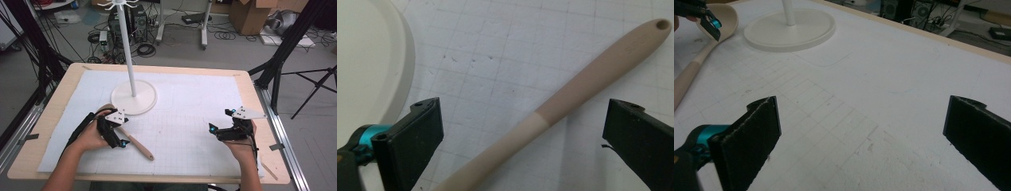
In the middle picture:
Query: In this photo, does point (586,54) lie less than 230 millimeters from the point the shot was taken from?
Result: Yep
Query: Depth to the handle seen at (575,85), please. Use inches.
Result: Looks like 4.6 inches.
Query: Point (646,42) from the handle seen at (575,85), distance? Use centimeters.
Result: Approximately 6.5 centimeters.
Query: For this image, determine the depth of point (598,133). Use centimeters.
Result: Roughly 11.8 centimeters.
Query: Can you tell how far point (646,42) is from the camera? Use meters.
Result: Estimated at 0.125 meters.
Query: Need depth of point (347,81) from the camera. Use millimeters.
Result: About 127 millimeters from the camera.
